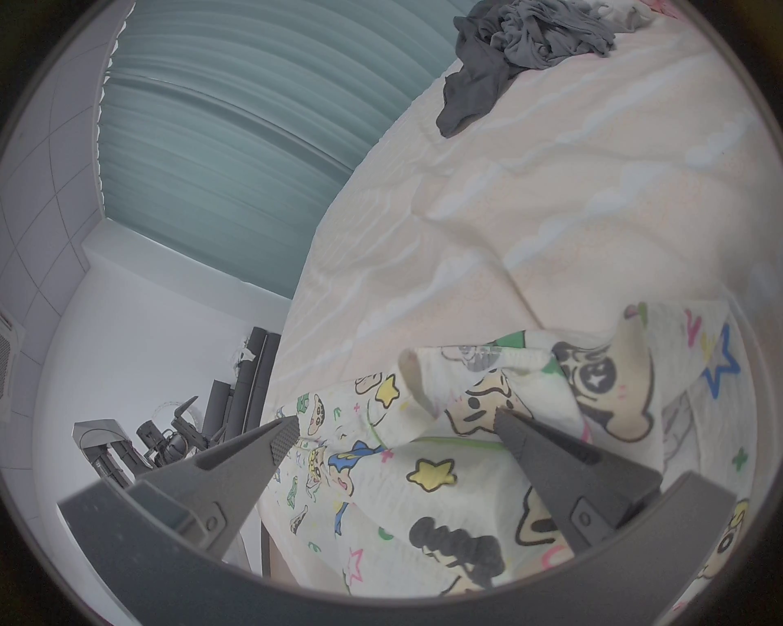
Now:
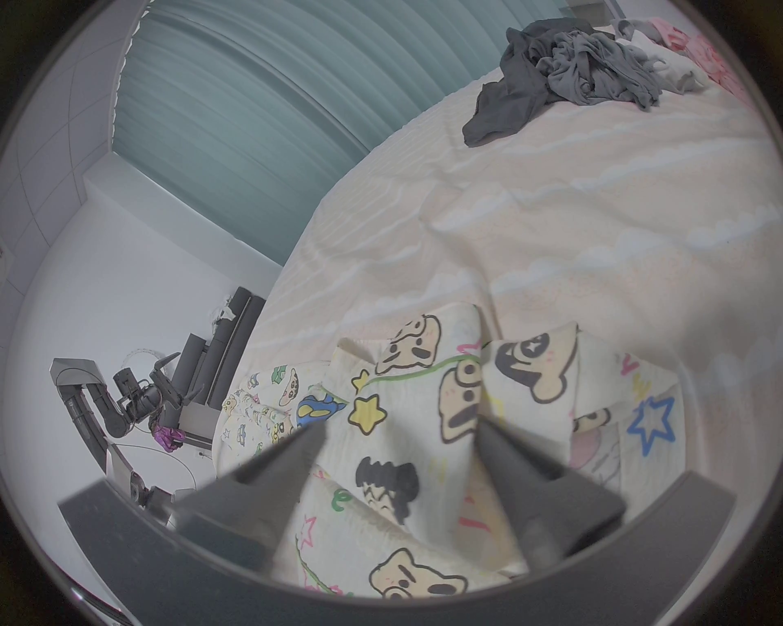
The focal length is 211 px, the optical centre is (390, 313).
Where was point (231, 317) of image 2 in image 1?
[252, 357]
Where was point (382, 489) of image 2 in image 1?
moved
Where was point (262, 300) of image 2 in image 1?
[278, 335]
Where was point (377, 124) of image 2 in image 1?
[355, 144]
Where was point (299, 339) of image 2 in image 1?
[318, 364]
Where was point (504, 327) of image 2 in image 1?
[531, 299]
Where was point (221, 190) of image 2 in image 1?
[219, 237]
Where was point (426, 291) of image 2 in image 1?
[436, 283]
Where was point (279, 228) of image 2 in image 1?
[282, 263]
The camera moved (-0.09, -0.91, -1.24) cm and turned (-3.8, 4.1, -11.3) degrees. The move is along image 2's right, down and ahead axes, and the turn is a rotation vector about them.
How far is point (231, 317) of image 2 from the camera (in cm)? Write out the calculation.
Same point in image 1: (252, 357)
Lens distortion: too large to triangulate
Depth ≈ 176.5 cm
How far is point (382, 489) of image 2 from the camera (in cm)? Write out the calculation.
Same point in image 1: it moved, so can't triangulate
Depth ≈ 8.7 cm
